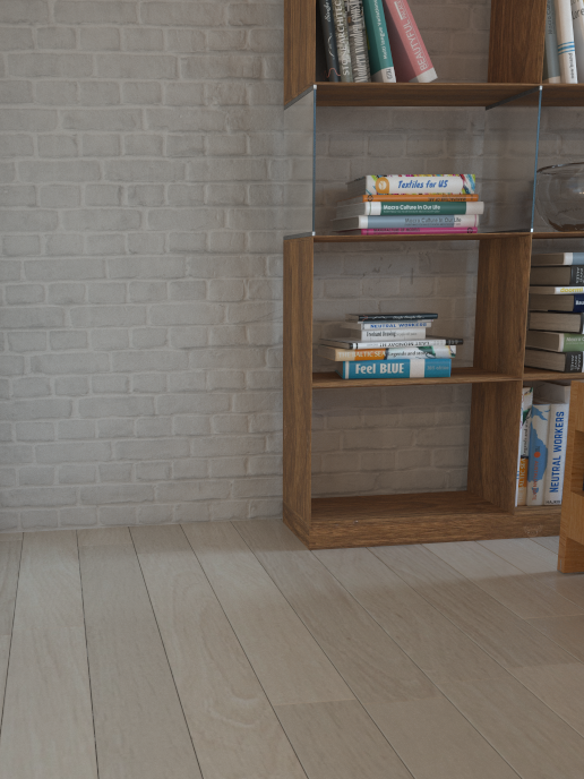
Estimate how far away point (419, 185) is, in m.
2.973
